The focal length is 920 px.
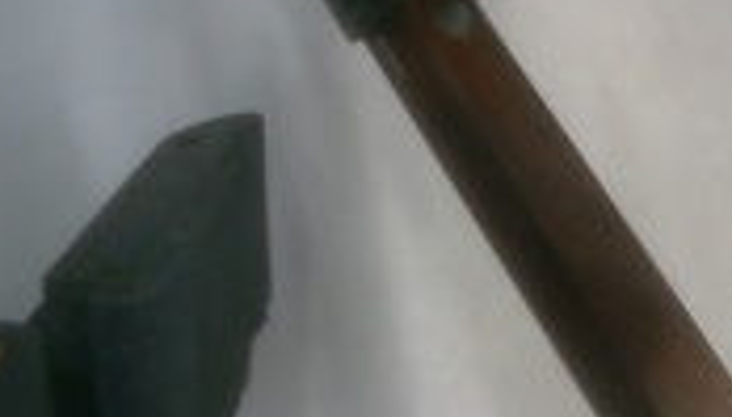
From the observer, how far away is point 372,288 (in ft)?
0.483

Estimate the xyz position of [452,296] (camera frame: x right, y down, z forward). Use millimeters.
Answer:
(15, 14, 153)

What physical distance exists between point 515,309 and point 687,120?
0.204ft

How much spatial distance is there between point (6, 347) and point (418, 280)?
92 mm

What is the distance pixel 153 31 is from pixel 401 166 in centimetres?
4.5

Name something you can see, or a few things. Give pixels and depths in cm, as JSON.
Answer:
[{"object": "wooden handle", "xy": [561, 242], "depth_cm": 10.5}]

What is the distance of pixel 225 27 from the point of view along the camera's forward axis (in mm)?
144

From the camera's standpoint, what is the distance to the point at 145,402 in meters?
0.068

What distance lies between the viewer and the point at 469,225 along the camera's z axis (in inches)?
6.19

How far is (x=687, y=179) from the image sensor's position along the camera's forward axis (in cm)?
18.4

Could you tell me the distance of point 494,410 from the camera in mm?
153

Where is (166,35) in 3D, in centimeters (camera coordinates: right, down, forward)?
(-3.0, -2.6, 14.0)

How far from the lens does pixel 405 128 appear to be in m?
0.156

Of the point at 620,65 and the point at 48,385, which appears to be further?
the point at 620,65

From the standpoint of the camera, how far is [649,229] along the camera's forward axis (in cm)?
17.6

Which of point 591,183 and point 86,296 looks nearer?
point 86,296

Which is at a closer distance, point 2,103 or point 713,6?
point 2,103
